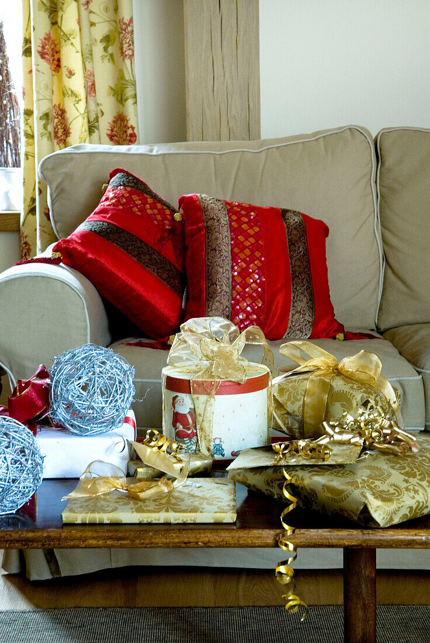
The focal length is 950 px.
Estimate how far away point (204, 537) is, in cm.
144.2
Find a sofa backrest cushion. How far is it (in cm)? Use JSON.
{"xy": [252, 180], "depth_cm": 289.8}
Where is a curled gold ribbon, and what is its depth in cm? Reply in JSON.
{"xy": [285, 564], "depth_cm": 146.9}
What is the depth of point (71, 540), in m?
1.447
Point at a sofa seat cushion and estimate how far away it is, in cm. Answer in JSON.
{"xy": [339, 351], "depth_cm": 239.1}
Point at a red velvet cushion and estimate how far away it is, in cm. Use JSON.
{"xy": [133, 254], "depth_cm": 251.1}
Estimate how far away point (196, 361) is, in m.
1.752
